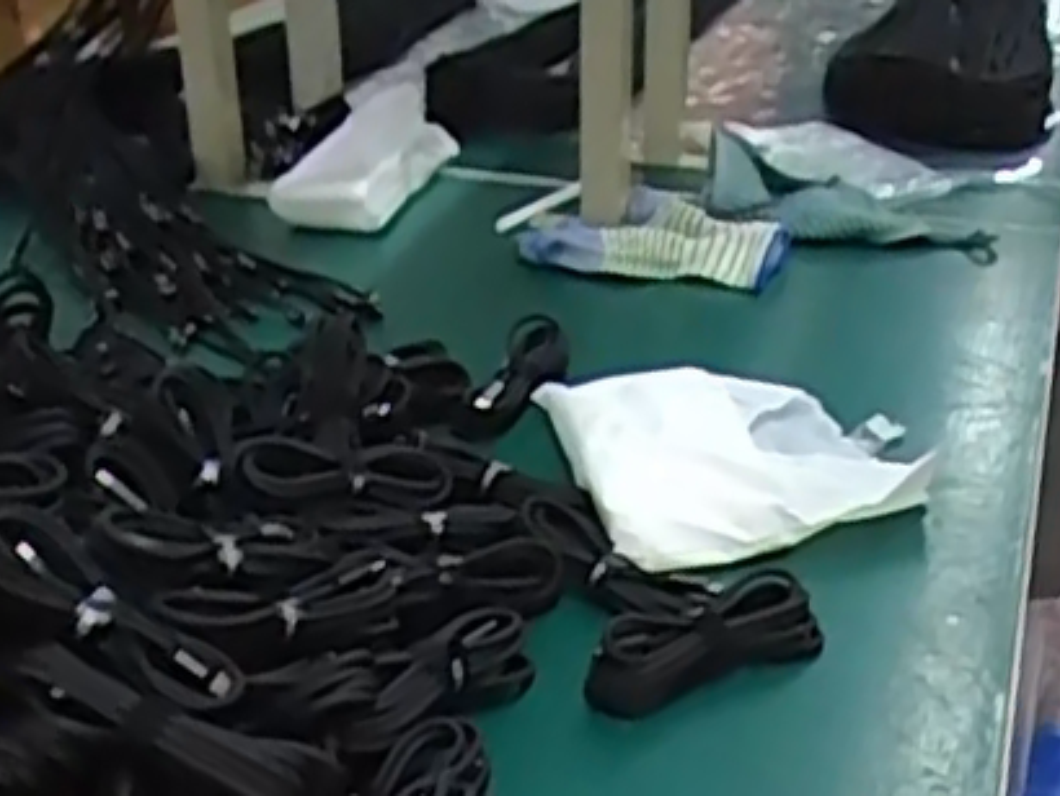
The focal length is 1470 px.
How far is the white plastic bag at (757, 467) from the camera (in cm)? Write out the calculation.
Edge pixels: (590, 491), (935, 451)
Physical size ≈ 18.6 cm
Size in the image = √((935 − 590)² + (491 − 451)²) = 347 px
Distance = focal length × physical size ÷ size in the image = 1470 × 18.6 ÷ 347 = 78.8 cm
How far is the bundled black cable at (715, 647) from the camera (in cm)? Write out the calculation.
Edge pixels: (584, 682), (809, 604)
Physical size ≈ 10.3 cm
Size in the image = √((809 − 584)² + (682 − 604)²) = 238 px
Distance = focal length × physical size ÷ size in the image = 1470 × 10.3 ÷ 238 = 63.6 cm
